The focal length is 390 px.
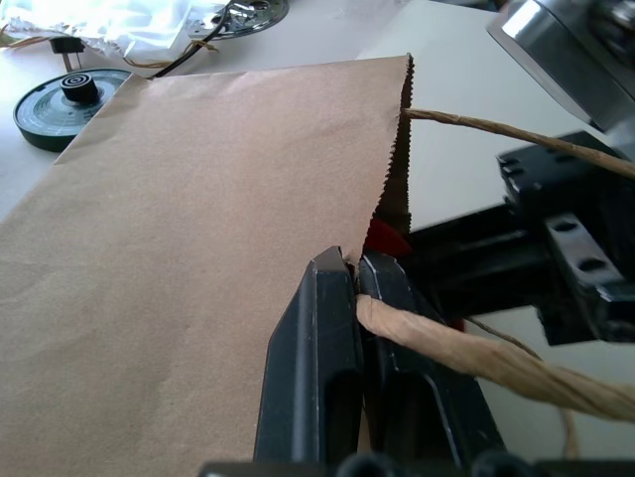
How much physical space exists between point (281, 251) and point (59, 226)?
0.091m

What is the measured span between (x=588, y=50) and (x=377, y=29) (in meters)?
0.448

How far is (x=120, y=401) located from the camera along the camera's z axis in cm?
9.6

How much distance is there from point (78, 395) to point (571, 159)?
15.2cm

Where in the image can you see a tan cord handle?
(476, 352)

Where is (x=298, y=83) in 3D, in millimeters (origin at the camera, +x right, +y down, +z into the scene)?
(-8, -64, 163)

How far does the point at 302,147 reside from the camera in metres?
0.138

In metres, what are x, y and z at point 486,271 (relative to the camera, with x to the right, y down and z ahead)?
(0.056, 0.011, 0.128)

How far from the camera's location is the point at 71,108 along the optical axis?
1.103 feet

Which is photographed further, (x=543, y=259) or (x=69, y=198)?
(x=69, y=198)

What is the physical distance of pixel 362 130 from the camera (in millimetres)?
132

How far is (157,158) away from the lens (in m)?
0.162

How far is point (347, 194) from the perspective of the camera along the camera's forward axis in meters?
0.118

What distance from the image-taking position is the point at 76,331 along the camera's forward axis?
11.1cm

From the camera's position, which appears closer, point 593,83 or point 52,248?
point 593,83

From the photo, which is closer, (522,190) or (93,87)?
(522,190)

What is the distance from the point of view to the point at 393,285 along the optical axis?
0.236 feet

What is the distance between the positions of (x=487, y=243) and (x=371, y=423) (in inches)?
3.49
